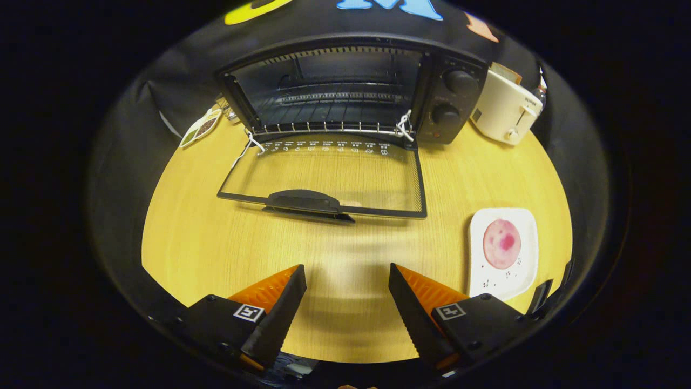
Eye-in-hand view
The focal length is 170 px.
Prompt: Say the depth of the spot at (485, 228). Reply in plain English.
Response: 168 millimetres from the camera.

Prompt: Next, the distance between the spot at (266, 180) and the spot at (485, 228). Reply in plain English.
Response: Straight line: 312 millimetres.

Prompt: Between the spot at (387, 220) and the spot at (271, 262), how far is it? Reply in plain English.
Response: It comes to 148 millimetres.

